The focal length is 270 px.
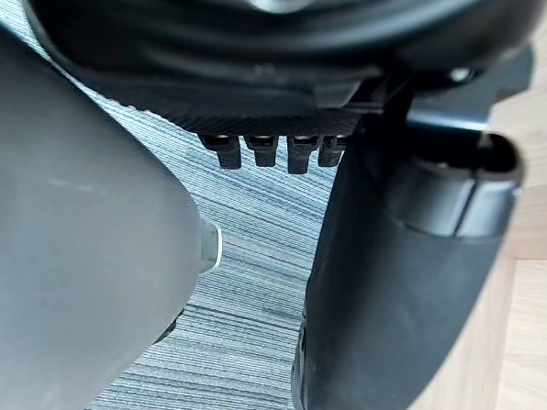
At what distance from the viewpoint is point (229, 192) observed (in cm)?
51.0

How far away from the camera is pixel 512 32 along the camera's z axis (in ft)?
0.133

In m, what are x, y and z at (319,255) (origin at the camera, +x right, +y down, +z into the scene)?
(0.011, 0.012, 0.067)

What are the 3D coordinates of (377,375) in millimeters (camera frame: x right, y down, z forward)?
(22, 37, 56)

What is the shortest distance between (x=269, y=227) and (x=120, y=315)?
0.457m

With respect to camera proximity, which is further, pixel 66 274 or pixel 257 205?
pixel 257 205

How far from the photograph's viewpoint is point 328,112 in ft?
0.208

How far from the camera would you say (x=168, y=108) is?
6.3 cm

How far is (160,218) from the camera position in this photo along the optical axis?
8.5 centimetres

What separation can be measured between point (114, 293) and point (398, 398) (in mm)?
71

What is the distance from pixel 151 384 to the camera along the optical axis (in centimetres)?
42.7

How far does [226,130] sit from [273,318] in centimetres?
48.0

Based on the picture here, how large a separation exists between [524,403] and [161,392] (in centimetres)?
65.6

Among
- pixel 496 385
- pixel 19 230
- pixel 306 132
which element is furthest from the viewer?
pixel 496 385

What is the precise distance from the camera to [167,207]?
8.9 cm

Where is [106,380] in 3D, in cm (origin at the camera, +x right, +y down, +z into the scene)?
(-4.5, 4.7, 7.4)

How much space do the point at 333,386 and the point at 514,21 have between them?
3.02 inches

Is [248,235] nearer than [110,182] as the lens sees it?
No

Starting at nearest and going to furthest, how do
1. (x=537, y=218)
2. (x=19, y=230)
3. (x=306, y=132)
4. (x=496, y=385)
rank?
(x=19, y=230) → (x=306, y=132) → (x=537, y=218) → (x=496, y=385)

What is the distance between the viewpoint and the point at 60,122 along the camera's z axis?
0.181 feet

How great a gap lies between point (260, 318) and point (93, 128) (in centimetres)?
48.9

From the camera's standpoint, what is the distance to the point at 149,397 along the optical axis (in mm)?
423

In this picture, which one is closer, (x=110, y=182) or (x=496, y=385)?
(x=110, y=182)
